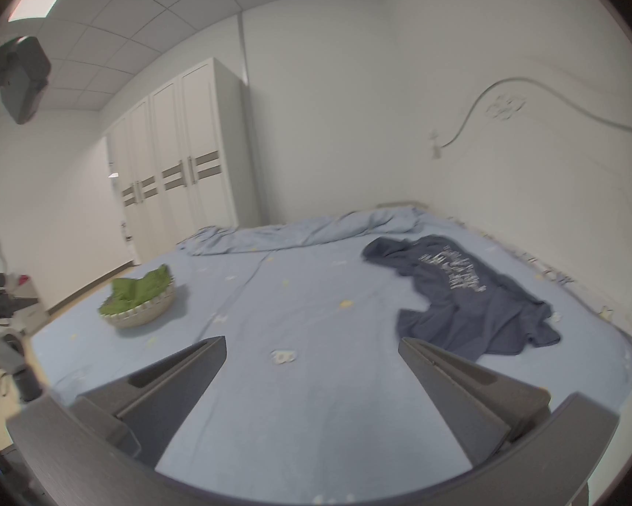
Is the point at (x=289, y=213) more in the foreground than the point at (x=177, y=186)?
Options: Yes | No
=> No
Let me know whether the point at (x=445, y=339) is farther from the camera than 0.4 m.
Options: No | Yes
=> No
Work out how far the point at (x=175, y=270) is from the camera's viewpoint.
Options: 0.78 m | 1.67 m | 3.55 m
=> 0.78 m
So how far away from us is the point at (x=157, y=173) in this picture?
Options: 1.38 m | 2.02 m
=> 1.38 m
How far back from the lens is the point at (x=245, y=363)?
Options: 0.30 m | 0.07 m | 0.15 m
=> 0.30 m
From the camera, how far is the point at (x=316, y=192)?
Options: 1.84 m | 3.69 m | 2.60 m | 5.22 m
=> 1.84 m
